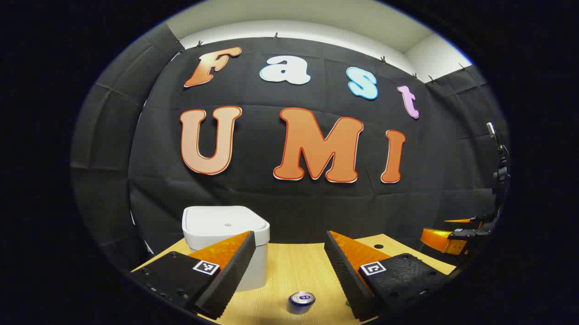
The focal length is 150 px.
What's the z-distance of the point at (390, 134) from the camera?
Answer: 63.7 cm
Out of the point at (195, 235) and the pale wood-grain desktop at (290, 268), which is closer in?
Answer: the point at (195, 235)
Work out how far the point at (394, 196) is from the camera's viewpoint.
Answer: 67.9 cm
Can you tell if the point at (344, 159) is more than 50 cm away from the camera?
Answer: yep
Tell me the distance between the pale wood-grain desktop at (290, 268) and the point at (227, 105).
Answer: 88.2 cm
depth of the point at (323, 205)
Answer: 66.4 cm
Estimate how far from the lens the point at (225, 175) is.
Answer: 62.2 cm
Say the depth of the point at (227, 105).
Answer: 59.2 cm
